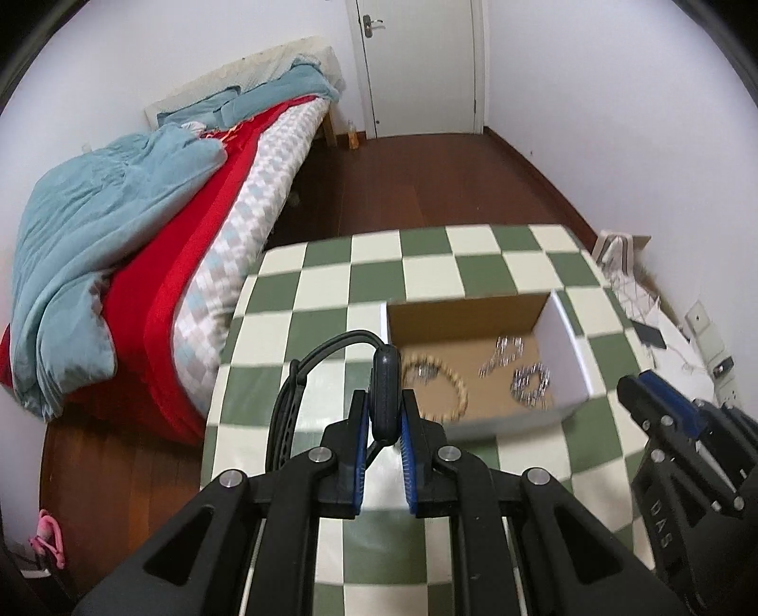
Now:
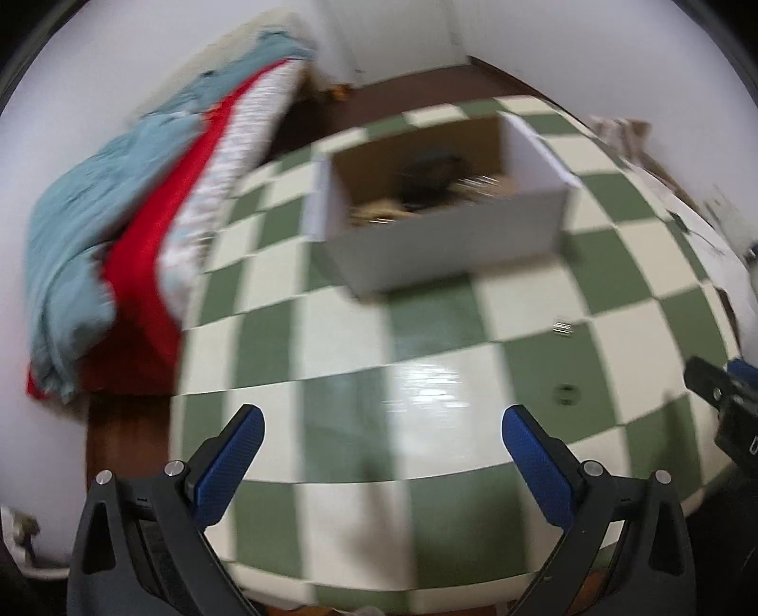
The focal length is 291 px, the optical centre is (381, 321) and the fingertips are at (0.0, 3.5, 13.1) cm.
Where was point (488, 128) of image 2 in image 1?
[532, 304]
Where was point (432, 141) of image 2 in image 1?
[480, 309]
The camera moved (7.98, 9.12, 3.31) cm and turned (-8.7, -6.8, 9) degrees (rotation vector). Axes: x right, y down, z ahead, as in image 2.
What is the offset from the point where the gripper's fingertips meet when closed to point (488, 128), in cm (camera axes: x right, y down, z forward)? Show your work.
In image 1: (532, 304)
Lens distortion: too large to triangulate
Depth ≈ 21.0 cm
Right of the camera ≈ 9.8 cm
Down from the camera ≈ -17.7 cm
From the fingertips = (right, down, depth) - fingertips = (9.8, -17.7, 21.0) - (0.0, 3.5, 13.1) = (9.8, -21.2, 7.9) cm
Between the fingers? no
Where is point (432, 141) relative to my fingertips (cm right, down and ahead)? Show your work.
In image 1: (480, 309)
Lens distortion: too large to triangulate
Depth ≈ 22.4 cm
Right of the camera ≈ 4.6 cm
Down from the camera ≈ -16.3 cm
From the fingertips = (right, down, depth) - fingertips = (4.6, -16.3, 22.4) - (0.0, 3.5, 13.1) = (4.6, -19.8, 9.3) cm
Between the fingers? no
